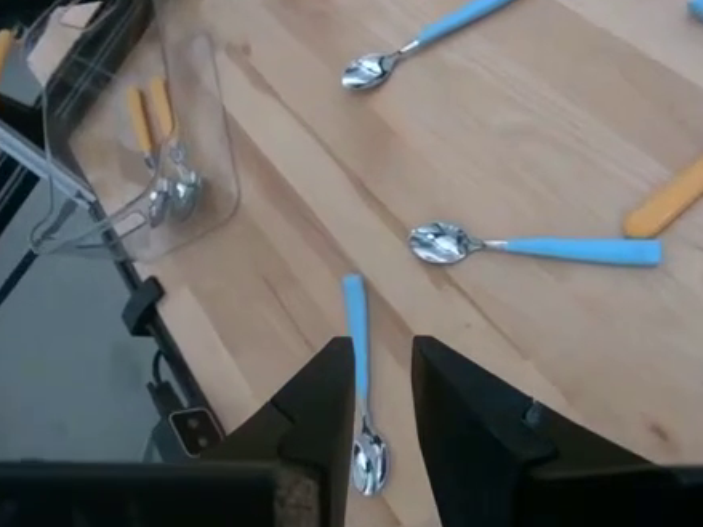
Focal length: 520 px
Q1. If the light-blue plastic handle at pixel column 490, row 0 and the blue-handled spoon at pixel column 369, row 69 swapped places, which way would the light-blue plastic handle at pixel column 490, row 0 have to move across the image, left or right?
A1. left

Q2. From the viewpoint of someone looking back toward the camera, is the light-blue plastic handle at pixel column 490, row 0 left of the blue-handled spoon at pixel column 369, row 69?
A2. yes

